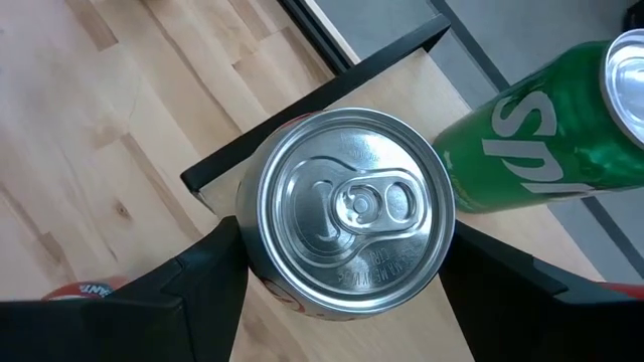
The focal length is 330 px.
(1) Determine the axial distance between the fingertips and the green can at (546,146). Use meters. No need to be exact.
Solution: It's 0.03 m.
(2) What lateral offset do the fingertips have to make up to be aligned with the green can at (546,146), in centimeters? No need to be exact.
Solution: Estimate: 8 cm right.
